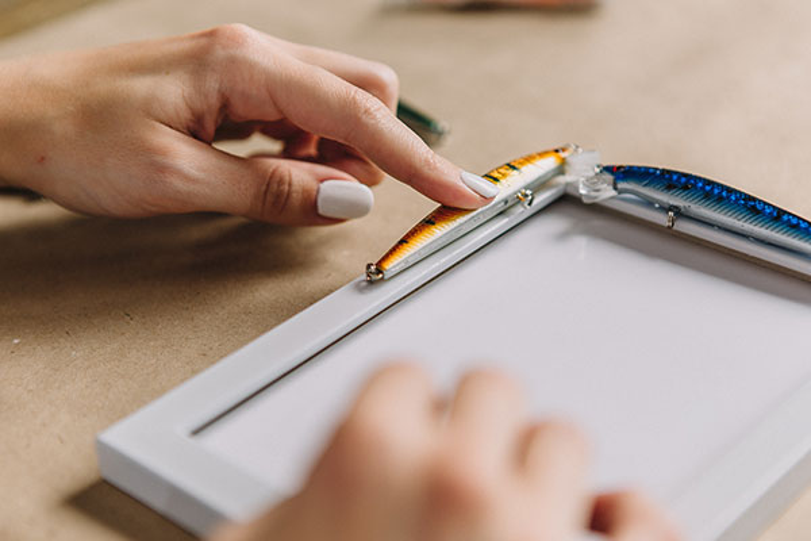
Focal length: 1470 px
What's the depth to the fishing lure at (467, 221)? -> Around 19.3 in
Is the spot at pixel (256, 233) less than 50 in from the camera? -> Yes
Can you tell me which is farther away, the spot at pixel (445, 242) or the spot at pixel (623, 156)? -> The spot at pixel (623, 156)
how far the fishing lure at (467, 221) from the spot at pixel (256, 233) -> Around 3.4 in
I'd like the distance from the camera to the spot at pixel (776, 391). -> Around 17.0 in
How far from the spot at pixel (776, 391) is the spot at pixel (445, 242)? -> Around 4.7 in
